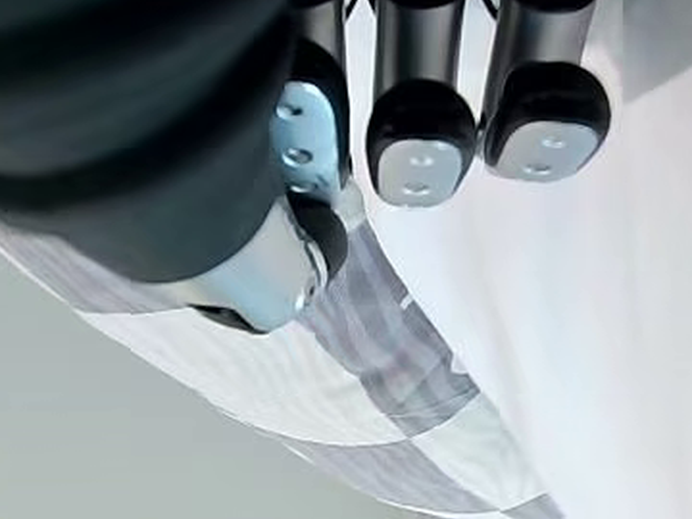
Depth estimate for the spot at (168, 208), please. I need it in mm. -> 69 mm.
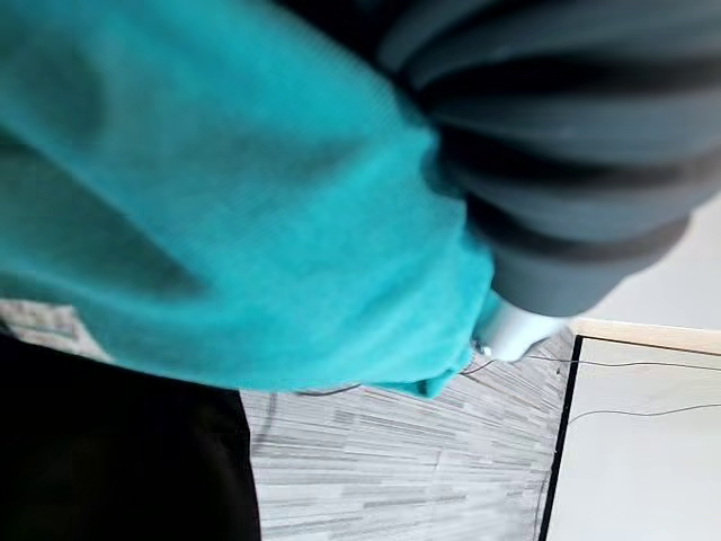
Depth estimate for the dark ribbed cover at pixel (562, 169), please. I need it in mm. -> 52 mm.
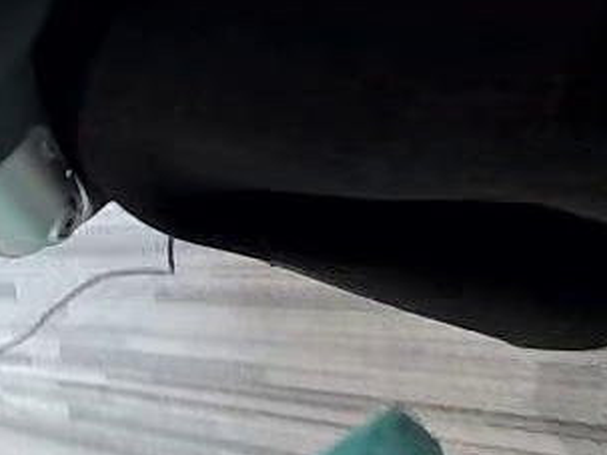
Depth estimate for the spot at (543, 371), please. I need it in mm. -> 660 mm.
